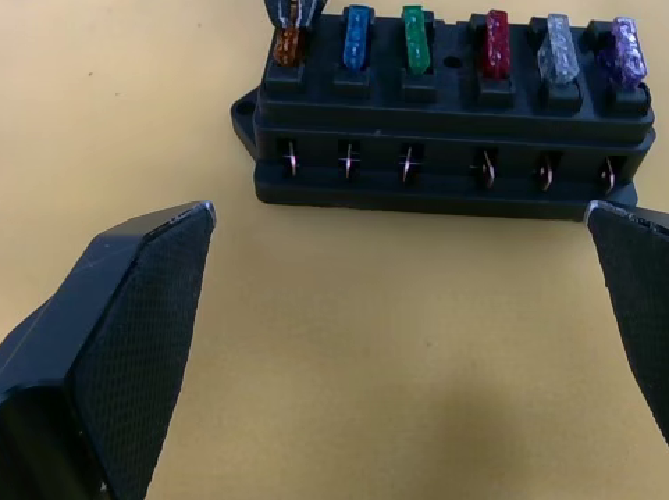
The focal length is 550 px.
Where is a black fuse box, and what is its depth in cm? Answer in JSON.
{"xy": [449, 139], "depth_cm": 12.7}
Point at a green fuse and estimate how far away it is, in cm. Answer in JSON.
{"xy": [412, 14], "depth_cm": 13.2}
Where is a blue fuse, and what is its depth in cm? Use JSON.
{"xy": [359, 14], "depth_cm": 13.4}
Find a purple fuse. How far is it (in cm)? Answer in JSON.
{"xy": [622, 60], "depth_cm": 12.5}
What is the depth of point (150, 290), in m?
0.073
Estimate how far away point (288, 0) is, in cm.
12.3
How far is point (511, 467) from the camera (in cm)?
10.1
